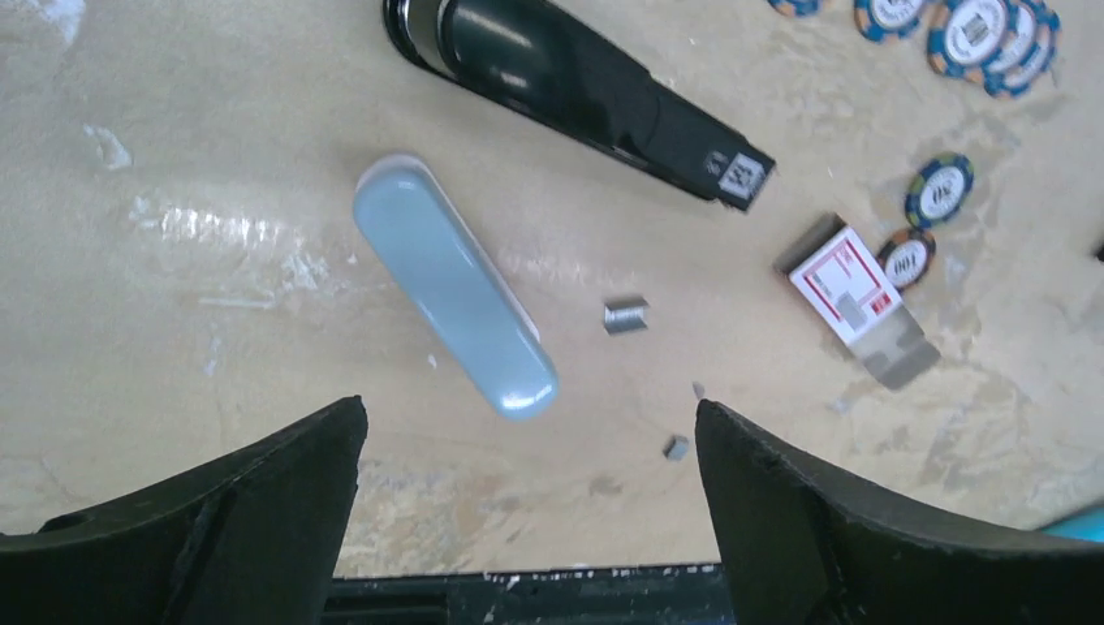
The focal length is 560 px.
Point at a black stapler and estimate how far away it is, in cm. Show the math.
Location: (585, 91)
Endpoints: (557, 130), (601, 35)
Apparent size = √((601 − 557)² + (130 − 35)²) = 105 px
Physical size ≈ 2.8 cm
Distance from the camera = focal length × physical size ÷ apparent size = 560 × 2.8 ÷ 105 = 14.9 cm
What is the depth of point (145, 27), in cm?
17.1
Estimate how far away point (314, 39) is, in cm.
18.4
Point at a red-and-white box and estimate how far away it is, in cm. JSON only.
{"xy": [845, 279], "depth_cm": 27.9}
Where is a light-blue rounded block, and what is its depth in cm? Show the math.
Location: (448, 300)
Endpoints: (421, 312), (493, 263)
Apparent size = √((493 − 421)² + (312 − 263)²) = 87 px
Physical size ≈ 3.0 cm
Distance from the camera = focal length × physical size ÷ apparent size = 560 × 3.0 ÷ 87 = 19.3 cm
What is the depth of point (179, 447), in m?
0.240
